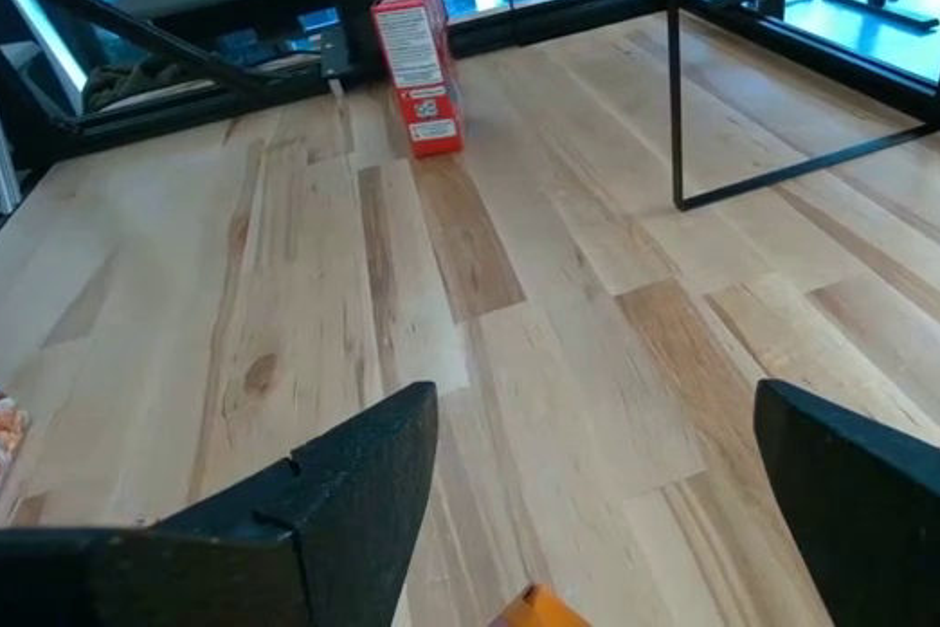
For pointing at the red box @ (411, 17), the required shift in the wrist image is up.
Compared with the jaws, the red box @ (411, 17) is off to the left.
In the gripper's forward direction, the gap from the tips to the red box @ (411, 17) measures 37.3 centimetres.
